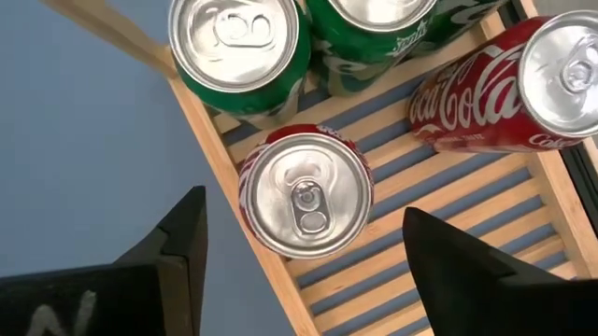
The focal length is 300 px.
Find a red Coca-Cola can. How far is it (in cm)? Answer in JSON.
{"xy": [507, 101], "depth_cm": 12.6}
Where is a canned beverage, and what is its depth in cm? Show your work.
Pixel: (306, 182)
Endpoints: (306, 124), (306, 258)
Apparent size = 258 - 124 = 134 px
Real size ≈ 5.5 cm
Distance from the camera = focal length * real size / apparent size = 300 * 5.5 / 134 = 12.3 cm
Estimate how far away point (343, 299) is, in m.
0.243
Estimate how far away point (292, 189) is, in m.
0.122
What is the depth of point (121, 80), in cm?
24.7
